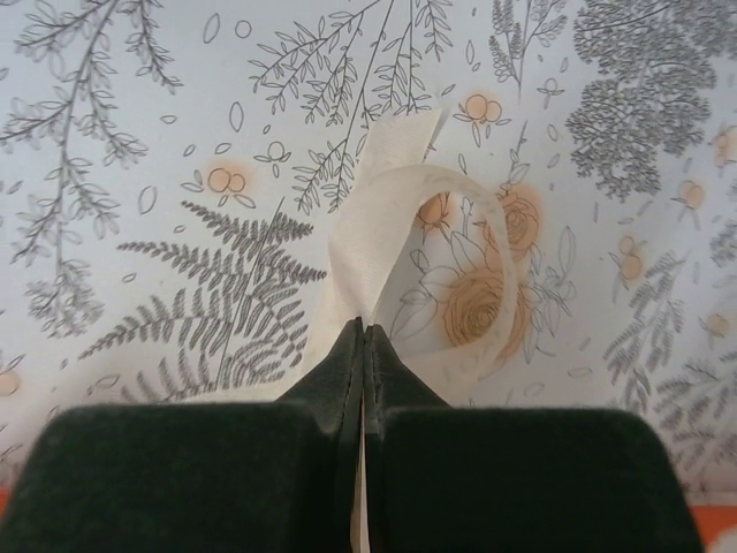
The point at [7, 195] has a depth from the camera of 6.2 in.
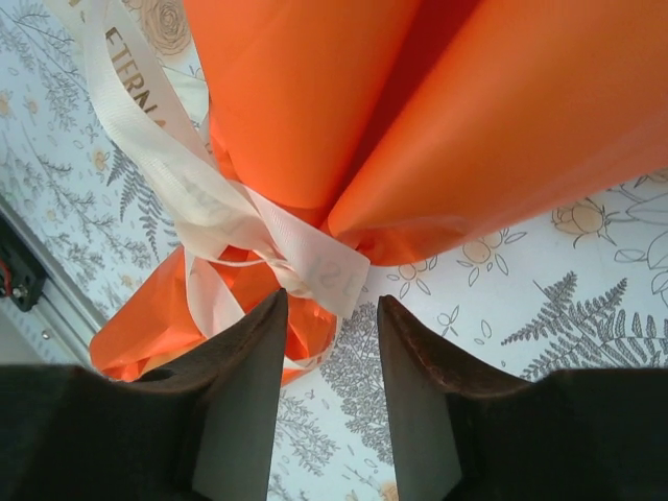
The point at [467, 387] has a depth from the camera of 2.6 in.
